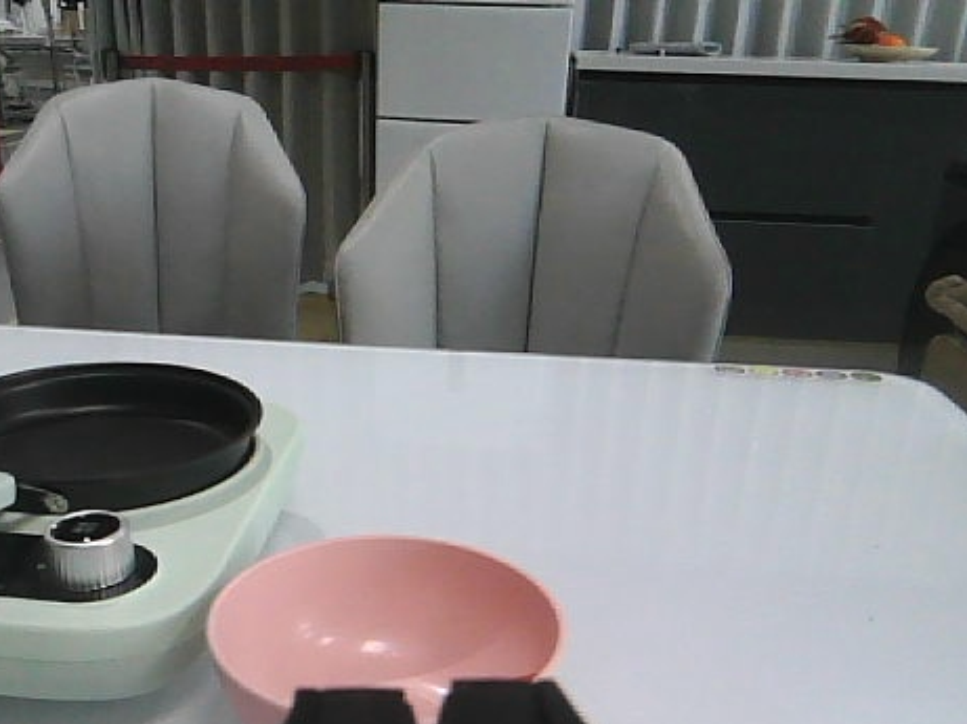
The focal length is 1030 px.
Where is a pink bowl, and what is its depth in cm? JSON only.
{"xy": [370, 609], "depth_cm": 43.9}
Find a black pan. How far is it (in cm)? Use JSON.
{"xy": [95, 435], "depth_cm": 55.1}
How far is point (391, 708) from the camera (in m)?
0.11
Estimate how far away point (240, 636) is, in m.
0.39
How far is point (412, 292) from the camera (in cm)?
131.7
